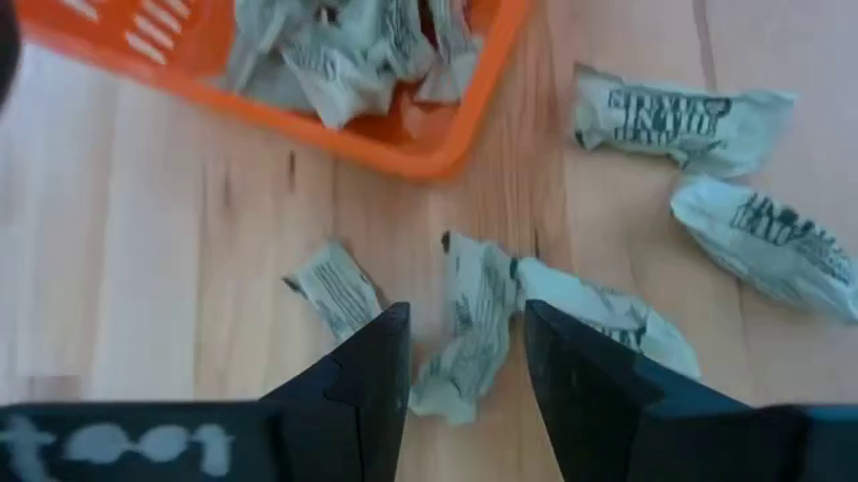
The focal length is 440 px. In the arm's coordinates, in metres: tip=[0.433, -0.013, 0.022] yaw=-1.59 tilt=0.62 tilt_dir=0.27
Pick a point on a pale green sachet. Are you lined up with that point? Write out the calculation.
Pale green sachet: pixel (716, 131)
Where the gripper would land if lowered vertically: (478, 324)
Gap right in the picture ~ 0.070 m
Gap up in the picture ~ 0.052 m
Picture right, in the arm's axes = (cos(yaw), sin(yaw)) = (cos(-1.59), sin(-1.59)) = (-0.019, -1.000)
Picture up, in the arm's axes = (-sin(yaw), cos(yaw)) = (1.000, -0.019)
Move = gap right * picture right + gap up * picture up = 0.070 * (-0.019, -1.000) + 0.052 * (1.000, -0.019) = (0.051, -0.071) m
New position = tip + move = (0.433, -0.013) + (0.051, -0.071) = (0.484, -0.084) m
Distance to move = sqrt(0.051**2 + (-0.071)**2) = 0.087 m
Lined up (within 0.02 m)? 0.087 >= 0.02, so no
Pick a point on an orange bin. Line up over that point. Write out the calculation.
Orange bin: pixel (158, 40)
Where the gripper would land if lowered vertically: (478, 324)
Gap right in the picture ~ -0.116 m
Gap up in the picture ~ 0.108 m
Picture right, in the arm's axes = (cos(yaw), sin(yaw)) = (cos(-1.59), sin(-1.59)) = (-0.019, -1.000)
Picture up, in the arm's axes = (-sin(yaw), cos(yaw)) = (1.000, -0.019)
Move = gap right * picture right + gap up * picture up = -0.116 * (-0.019, -1.000) + 0.108 * (1.000, -0.019) = (0.110, 0.114) m
New position = tip + move = (0.433, -0.013) + (0.110, 0.114) = (0.543, 0.101) m
Distance to move = sqrt(0.110**2 + 0.114**2) = 0.158 m
Lined up to begin with (within 0.02 m)? 0.158 >= 0.02, so no
